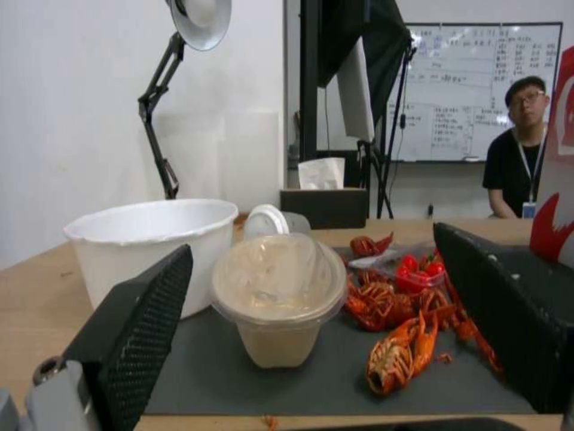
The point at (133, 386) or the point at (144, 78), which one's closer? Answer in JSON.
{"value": "point at (133, 386)"}
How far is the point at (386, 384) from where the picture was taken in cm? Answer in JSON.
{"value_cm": 24.6}
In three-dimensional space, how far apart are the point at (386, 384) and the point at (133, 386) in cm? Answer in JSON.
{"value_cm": 22.3}
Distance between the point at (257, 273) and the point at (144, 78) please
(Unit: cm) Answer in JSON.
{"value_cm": 66.7}
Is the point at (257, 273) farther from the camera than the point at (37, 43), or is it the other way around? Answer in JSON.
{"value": "point at (37, 43)"}
